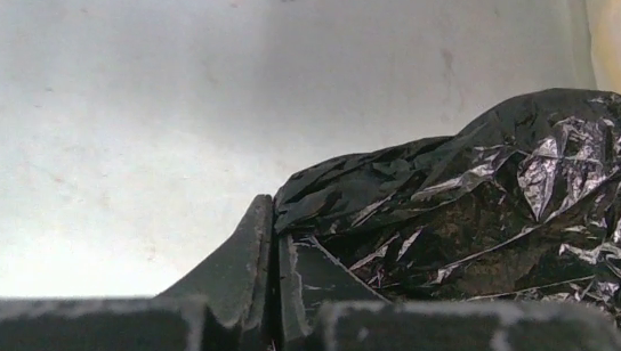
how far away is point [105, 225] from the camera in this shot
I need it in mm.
198 mm
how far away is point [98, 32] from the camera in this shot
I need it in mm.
201 mm
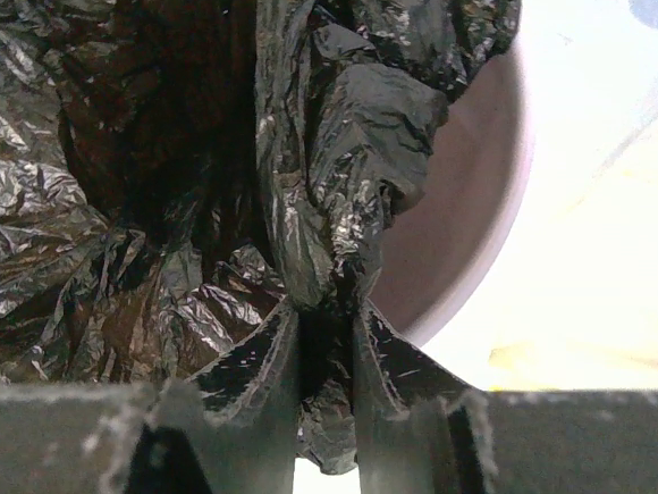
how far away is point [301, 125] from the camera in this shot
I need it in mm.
124 mm
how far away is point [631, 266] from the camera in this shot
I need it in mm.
398 mm
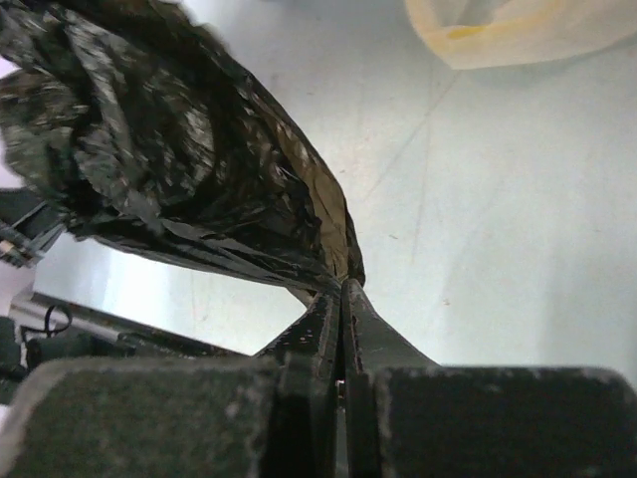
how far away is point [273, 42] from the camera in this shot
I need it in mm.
431 mm
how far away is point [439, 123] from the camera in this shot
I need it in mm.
304 mm
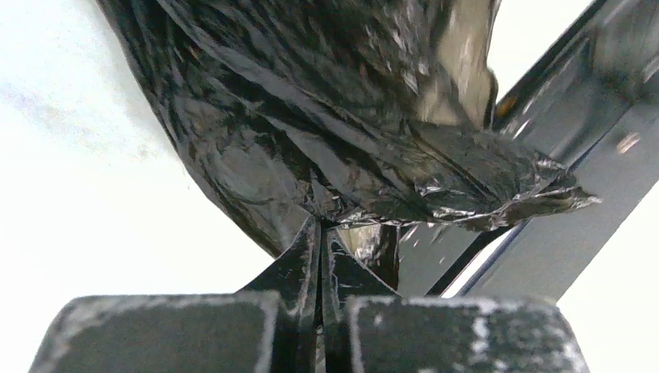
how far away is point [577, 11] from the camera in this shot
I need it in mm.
289 mm
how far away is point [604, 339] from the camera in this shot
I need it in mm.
275 mm
